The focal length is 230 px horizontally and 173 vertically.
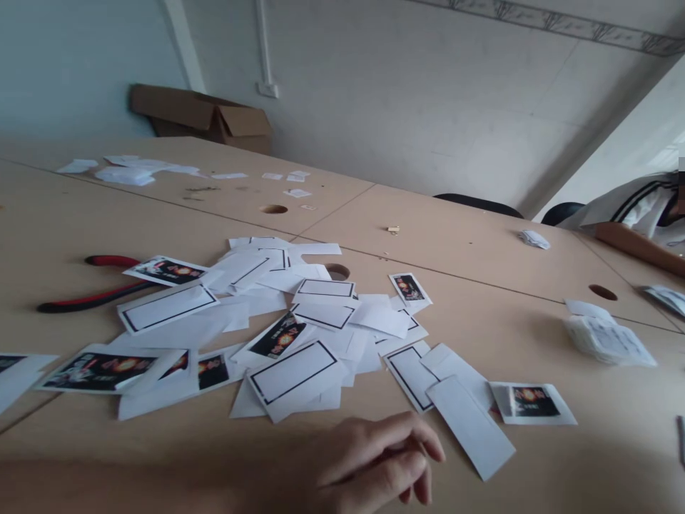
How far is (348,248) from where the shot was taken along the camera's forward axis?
41.0 centimetres

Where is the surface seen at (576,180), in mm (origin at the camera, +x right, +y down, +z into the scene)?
(2567, -1136, 1975)

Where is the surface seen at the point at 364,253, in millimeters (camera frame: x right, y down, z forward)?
(40, -8, 400)

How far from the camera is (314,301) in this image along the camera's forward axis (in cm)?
28.3

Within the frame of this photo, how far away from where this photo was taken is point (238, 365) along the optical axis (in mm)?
227

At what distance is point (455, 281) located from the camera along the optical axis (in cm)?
34.8

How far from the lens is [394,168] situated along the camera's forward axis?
1.59 metres

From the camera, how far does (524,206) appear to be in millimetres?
1428

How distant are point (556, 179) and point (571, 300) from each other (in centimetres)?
156.8

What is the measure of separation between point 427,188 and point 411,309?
1.58 metres

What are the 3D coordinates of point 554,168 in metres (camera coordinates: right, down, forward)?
(1.369, -0.770, 1.193)

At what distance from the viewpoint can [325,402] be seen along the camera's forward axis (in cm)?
19.8

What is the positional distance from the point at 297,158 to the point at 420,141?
0.86 m

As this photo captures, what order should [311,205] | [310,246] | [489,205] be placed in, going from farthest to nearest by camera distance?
[489,205] > [311,205] > [310,246]

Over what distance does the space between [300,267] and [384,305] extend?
5.47 inches

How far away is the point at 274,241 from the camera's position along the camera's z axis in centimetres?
40.4

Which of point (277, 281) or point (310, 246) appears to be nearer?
point (277, 281)

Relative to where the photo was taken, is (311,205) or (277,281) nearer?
(277,281)

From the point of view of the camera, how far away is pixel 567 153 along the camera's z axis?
43.67 inches

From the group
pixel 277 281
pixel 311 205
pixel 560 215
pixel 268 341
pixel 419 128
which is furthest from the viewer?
pixel 419 128

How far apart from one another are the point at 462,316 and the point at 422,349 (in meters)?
0.10

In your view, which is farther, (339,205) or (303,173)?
(303,173)

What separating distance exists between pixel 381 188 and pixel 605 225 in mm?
770
